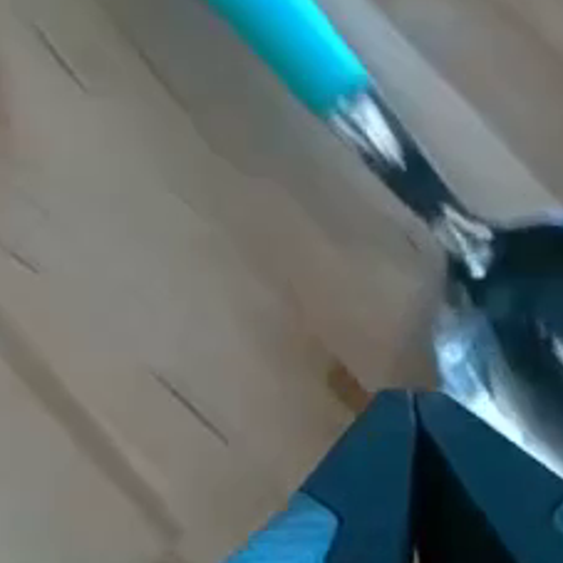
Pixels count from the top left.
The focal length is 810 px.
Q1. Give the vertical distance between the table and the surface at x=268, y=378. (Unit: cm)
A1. Approximately 0.0 cm.

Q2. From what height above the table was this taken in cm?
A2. Approximately 13.2 cm.

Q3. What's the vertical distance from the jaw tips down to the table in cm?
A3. Approximately 2.6 cm.

